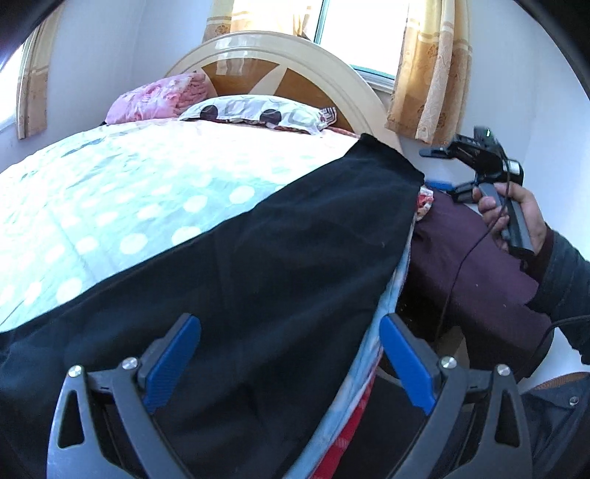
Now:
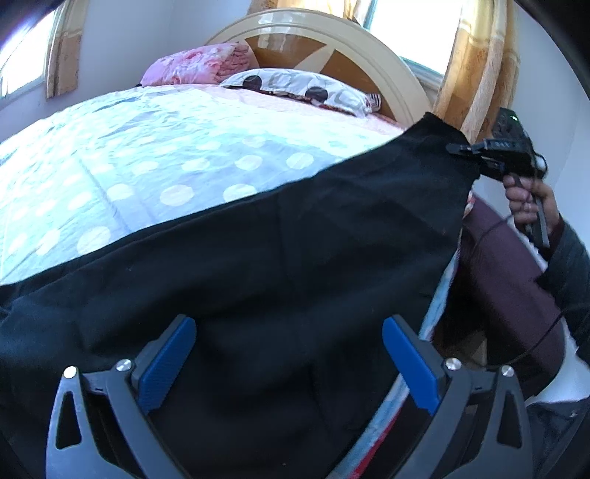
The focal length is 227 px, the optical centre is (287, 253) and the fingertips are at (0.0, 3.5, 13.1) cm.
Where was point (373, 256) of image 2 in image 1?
[304, 280]
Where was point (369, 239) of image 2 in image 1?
[300, 264]
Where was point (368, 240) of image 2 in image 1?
[299, 266]
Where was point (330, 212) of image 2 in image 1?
[265, 242]
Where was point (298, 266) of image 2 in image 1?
[232, 299]
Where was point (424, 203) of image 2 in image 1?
[362, 219]
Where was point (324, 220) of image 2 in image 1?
[256, 253]
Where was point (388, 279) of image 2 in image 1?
[319, 300]
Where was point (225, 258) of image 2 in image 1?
[168, 299]
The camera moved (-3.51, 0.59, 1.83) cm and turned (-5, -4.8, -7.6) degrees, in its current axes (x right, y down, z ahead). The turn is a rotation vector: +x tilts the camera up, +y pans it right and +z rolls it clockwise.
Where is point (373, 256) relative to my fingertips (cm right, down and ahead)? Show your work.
Match in image 1: (304, 280)
Lens distortion: small
Corrected for the turn = (304, 280) rotated by (5, 4.8, 7.6) degrees = (321, 264)
Disparity in x = 321 - 373 = -52 px
Pixels from centre = 321 - 287 = 34 px
Depth = (focal length * move right - pixels from centre * move ahead) / disparity = (227 * (-3.51) - 34 * 1.83) / (-52) = (-796.77 - 62.22) / (-52) = -858.99 / (-52) = 16.5 cm
Right of the camera ≈ 6.5 cm
Down from the camera ≈ 0.2 cm
Offset = (right, down, depth) - fingertips = (6.5, 0.2, 16.5) - (0.0, 3.5, 13.1) = (6.5, -3.3, 3.4) cm
Would the fingertips close on that exact spot? no
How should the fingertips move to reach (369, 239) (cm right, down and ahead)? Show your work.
Match in image 1: (300, 264)
Lens distortion: too large to triangulate
Estimated depth ≈ 16.4 cm
Right of the camera ≈ 6.2 cm
Down from the camera ≈ -1.0 cm
Offset = (right, down, depth) - fingertips = (6.2, -1.0, 16.4) - (0.0, 3.5, 13.1) = (6.2, -4.5, 3.3) cm
Would the fingertips close on that exact spot? no
